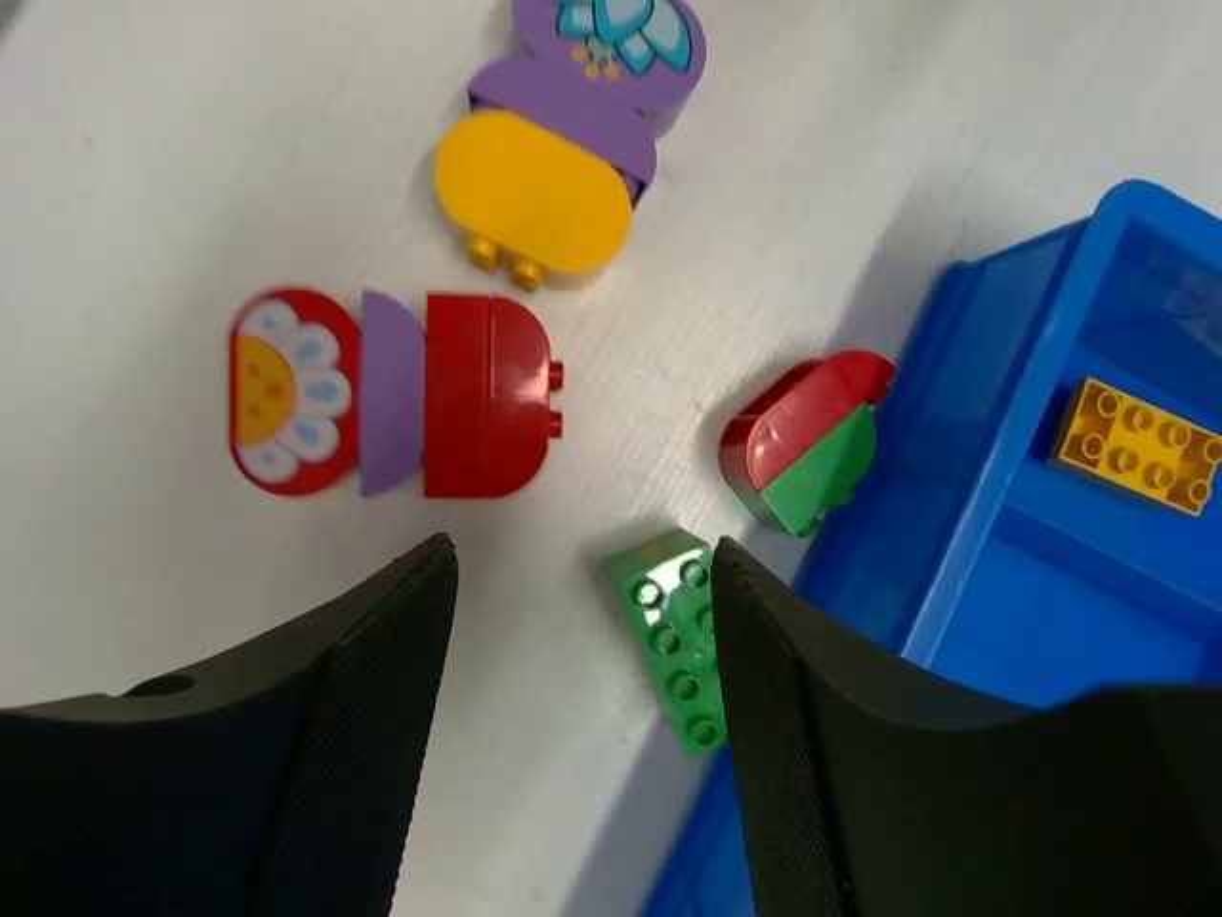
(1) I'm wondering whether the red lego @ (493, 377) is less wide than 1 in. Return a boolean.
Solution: False
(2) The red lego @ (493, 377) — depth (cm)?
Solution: 23.3 cm.
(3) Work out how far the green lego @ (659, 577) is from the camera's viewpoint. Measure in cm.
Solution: 23.5 cm.
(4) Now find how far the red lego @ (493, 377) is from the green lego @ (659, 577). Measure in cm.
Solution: 8.1 cm.
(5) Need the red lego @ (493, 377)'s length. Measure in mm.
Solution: 62 mm.
